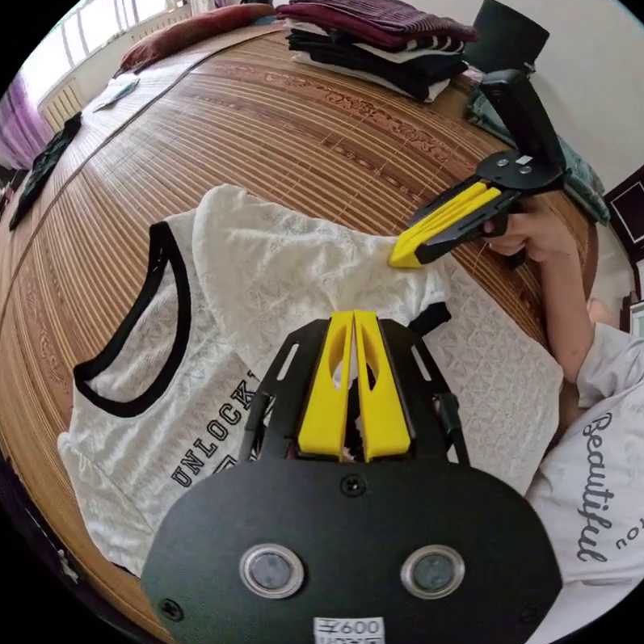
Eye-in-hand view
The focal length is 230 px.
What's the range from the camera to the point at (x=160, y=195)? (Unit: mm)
Around 276 mm.
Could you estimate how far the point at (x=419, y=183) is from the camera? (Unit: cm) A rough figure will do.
Around 28 cm.
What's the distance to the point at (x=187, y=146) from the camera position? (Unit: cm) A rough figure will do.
Around 29 cm.
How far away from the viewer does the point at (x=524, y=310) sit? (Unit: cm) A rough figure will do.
Around 26 cm.
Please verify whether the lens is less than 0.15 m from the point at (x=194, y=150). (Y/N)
N.
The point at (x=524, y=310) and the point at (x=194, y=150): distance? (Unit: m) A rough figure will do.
Around 0.61 m.
